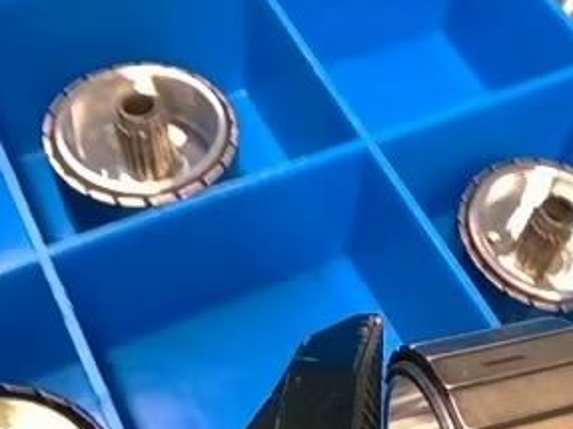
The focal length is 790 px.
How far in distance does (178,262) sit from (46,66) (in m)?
0.04

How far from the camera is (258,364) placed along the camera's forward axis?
143 millimetres

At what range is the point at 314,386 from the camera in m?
0.08

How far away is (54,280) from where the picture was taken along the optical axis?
0.378ft

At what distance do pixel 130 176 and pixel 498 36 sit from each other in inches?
3.45

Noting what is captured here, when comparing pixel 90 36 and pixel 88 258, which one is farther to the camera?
pixel 90 36

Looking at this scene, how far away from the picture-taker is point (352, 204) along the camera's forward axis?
142 mm

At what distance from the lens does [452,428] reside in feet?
0.26

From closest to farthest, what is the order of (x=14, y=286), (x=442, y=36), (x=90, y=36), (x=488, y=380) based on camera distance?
(x=488, y=380)
(x=14, y=286)
(x=90, y=36)
(x=442, y=36)

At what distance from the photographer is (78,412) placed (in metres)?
0.12

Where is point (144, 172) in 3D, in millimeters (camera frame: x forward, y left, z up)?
(140, 24, 7)

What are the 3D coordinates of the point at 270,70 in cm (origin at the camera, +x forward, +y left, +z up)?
(15.9, 0.3, 2.8)

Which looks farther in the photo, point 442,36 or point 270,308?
point 442,36

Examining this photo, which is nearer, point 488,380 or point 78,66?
point 488,380

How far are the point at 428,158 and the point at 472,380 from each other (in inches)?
2.59

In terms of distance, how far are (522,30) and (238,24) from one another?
0.06m

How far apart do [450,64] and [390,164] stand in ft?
0.20

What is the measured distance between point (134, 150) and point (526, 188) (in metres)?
0.07

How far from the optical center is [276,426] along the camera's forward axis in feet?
0.24

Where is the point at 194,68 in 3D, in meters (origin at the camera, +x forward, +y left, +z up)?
(0.164, 0.018, 0.029)

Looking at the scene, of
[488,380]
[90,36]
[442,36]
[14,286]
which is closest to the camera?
[488,380]

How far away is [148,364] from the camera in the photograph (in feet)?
0.46

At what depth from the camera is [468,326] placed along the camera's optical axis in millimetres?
123
